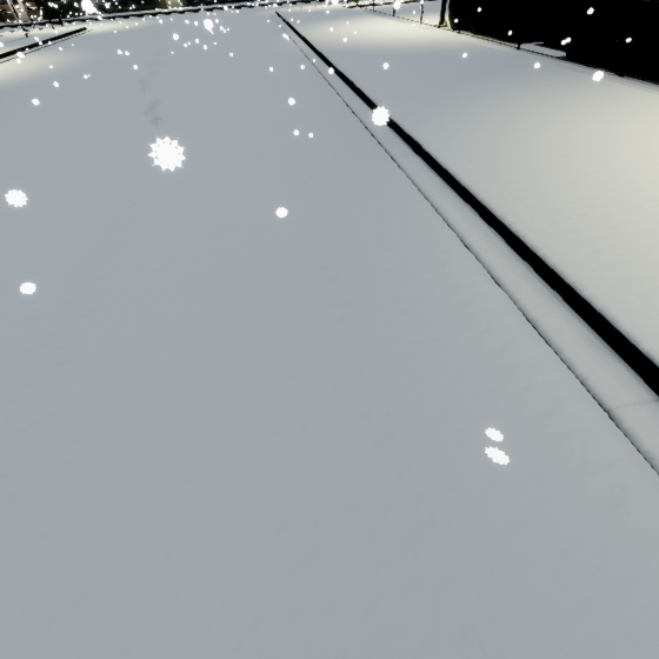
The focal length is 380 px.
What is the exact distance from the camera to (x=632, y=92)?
25.2 feet

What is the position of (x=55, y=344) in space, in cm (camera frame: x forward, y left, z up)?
(350, 259, -13)

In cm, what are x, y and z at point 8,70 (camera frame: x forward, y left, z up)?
(1609, 1447, 1172)

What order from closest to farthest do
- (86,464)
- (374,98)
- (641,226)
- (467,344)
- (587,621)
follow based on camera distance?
1. (587,621)
2. (86,464)
3. (467,344)
4. (641,226)
5. (374,98)

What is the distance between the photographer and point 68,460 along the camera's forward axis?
266 cm

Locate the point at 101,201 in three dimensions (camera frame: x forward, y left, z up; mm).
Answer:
(5702, 3559, 2003)

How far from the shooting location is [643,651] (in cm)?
188

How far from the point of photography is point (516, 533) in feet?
7.41

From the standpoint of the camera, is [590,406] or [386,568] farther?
[590,406]

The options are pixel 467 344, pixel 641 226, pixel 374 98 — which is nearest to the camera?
pixel 467 344

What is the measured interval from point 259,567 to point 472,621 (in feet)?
3.72

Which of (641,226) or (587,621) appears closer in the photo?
(587,621)

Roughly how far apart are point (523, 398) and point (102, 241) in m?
5.11

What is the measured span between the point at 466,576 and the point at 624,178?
17.2ft

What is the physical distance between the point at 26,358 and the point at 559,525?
4.33 metres

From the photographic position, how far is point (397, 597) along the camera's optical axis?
206 centimetres

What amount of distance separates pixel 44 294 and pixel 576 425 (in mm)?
5140

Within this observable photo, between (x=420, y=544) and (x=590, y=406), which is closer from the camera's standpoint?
(x=420, y=544)

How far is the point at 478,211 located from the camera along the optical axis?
4713 millimetres

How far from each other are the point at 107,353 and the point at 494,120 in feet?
24.0

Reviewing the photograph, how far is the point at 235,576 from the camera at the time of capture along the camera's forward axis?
2136mm

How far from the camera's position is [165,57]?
16.4m

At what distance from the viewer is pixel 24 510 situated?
243cm
